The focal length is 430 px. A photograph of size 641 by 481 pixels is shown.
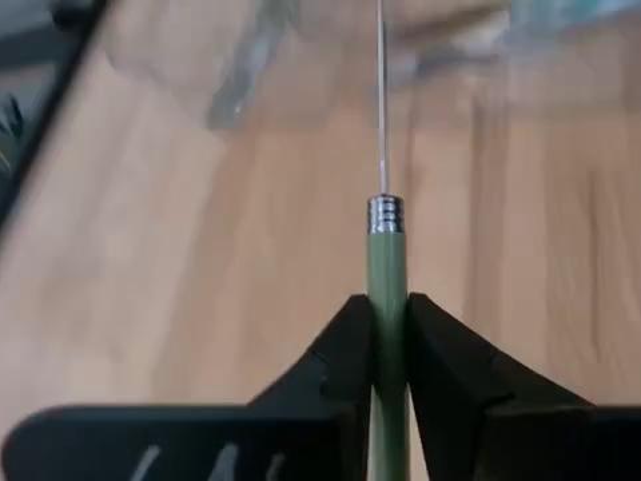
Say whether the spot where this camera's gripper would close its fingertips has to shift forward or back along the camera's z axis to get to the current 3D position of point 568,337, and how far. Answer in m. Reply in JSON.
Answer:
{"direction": "forward", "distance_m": 0.121}

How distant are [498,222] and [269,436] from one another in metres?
0.27

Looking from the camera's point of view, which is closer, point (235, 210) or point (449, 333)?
point (449, 333)

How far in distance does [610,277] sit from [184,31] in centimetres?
52.3

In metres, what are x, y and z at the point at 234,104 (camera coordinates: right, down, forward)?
(-0.085, -0.135, 0.437)

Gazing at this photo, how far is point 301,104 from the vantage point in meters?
0.40

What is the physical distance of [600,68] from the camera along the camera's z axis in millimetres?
283

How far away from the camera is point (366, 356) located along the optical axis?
73mm

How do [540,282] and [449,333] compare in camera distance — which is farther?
[540,282]

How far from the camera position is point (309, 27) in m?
0.43

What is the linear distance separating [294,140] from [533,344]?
0.25 meters

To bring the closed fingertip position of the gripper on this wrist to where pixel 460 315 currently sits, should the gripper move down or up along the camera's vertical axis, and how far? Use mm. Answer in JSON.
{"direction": "down", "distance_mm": 26}

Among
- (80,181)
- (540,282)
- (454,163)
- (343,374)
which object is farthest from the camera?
(80,181)

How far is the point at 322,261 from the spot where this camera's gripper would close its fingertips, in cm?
21.2

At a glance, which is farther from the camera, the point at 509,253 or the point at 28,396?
the point at 28,396

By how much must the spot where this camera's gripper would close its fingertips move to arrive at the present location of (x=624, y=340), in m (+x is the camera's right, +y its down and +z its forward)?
(0.145, 0.032, 0.109)

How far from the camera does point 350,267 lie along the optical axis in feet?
1.01

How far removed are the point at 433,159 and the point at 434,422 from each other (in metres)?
0.26

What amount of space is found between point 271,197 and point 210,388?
15.7cm

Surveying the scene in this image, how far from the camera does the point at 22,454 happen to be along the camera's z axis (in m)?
0.04

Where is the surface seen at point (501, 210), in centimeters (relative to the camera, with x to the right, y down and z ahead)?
(11.8, -2.0, 27.5)

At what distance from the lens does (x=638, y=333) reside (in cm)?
21.6

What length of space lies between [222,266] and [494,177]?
8.70 inches

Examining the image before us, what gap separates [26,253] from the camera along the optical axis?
1.609 feet

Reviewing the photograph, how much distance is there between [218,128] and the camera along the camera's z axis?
0.43 m

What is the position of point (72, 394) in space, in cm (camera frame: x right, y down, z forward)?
(-20.9, 13.1, 37.5)

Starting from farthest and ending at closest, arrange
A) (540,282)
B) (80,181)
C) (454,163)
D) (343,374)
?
(80,181) > (454,163) > (540,282) > (343,374)
